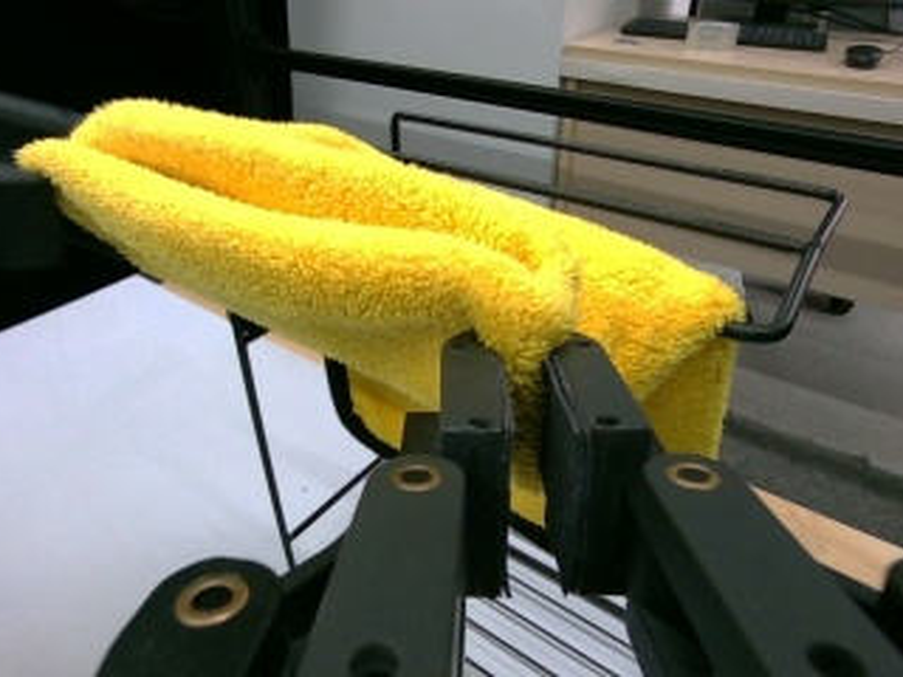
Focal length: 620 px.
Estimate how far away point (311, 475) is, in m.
0.447
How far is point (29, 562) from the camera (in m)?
0.384
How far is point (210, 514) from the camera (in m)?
0.417
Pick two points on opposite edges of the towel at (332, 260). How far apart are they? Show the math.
True span ≈ 17.2 cm
Opposite edges: (67, 135), (718, 443)
Apparent span = √((718 - 67)² + (443 - 135)²) = 720 px
